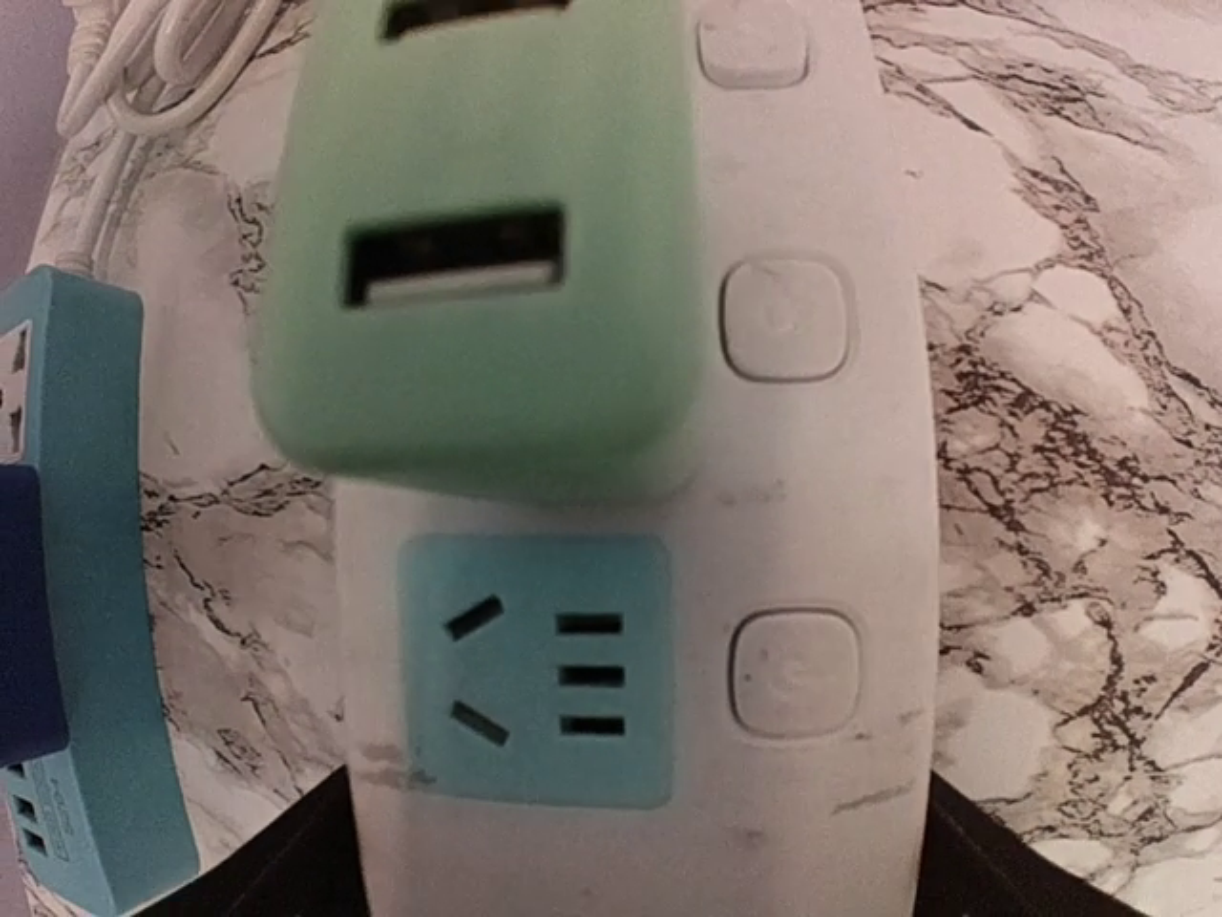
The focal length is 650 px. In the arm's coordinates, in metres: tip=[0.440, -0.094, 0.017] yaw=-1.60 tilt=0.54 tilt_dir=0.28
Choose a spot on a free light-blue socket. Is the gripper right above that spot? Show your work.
Free light-blue socket: at (535, 669)
Going straight down, the gripper lands at: (629, 807)
Offset right in the picture ≈ -0.005 m
Offset up in the picture ≈ 0.029 m
Picture right, in the arm's axes = (cos(yaw), sin(yaw)) = (cos(-1.60), sin(-1.60)) = (-0.029, -1.000)
Picture up, in the arm's axes = (-sin(yaw), cos(yaw)) = (1.000, -0.029)
Move = offset right × picture right + offset up × picture up = -0.005 × (-0.029, -1.000) + 0.029 × (1.000, -0.029) = (0.029, 0.004) m
Goal = tip + move = (0.440, -0.094) + (0.029, 0.004) = (0.469, -0.090) m
Distance to move = √(0.029² + 0.004²) = 0.029 m
Lined up (within 0.02 m)? 0.029 ≥ 0.02, so no
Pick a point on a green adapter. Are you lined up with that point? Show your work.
Green adapter: at (478, 249)
Going straight down, the gripper lands at: (629, 807)
Offset right in the picture ≈ 0.000 m
Offset up in the picture ≈ 0.065 m
Picture right, in the arm's axes = (cos(yaw), sin(yaw)) = (cos(-1.60), sin(-1.60)) = (-0.029, -1.000)
Picture up, in the arm's axes = (-sin(yaw), cos(yaw)) = (1.000, -0.029)
Move = offset right × picture right + offset up × picture up = 0.000 × (-0.029, -1.000) + 0.065 × (1.000, -0.029) = (0.065, -0.002) m
Goal = tip + move = (0.440, -0.094) + (0.065, -0.002) = (0.505, -0.096) m
Distance to move = √(0.065² + (-0.002)²) = 0.065 m
Lined up (within 0.02 m)? 0.065 ≥ 0.02, so no
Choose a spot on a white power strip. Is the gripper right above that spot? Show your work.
White power strip: at (821, 574)
Going straight down, the gripper lands at: (629, 807)
Offset right in the picture ≈ 0.027 m
Offset up in the picture ≈ 0.039 m
Picture right, in the arm's axes = (cos(yaw), sin(yaw)) = (cos(-1.60), sin(-1.60)) = (-0.029, -1.000)
Picture up, in the arm's axes = (-sin(yaw), cos(yaw)) = (1.000, -0.029)
Move = offset right × picture right + offset up × picture up = 0.027 × (-0.029, -1.000) + 0.039 × (1.000, -0.029) = (0.038, -0.028) m
Goal = tip + move = (0.440, -0.094) + (0.038, -0.028) = (0.478, -0.122) m
Distance to move = √(0.038² + (-0.028)²) = 0.047 m
Lined up (within 0.02 m)? 0.047 ≥ 0.02, so no
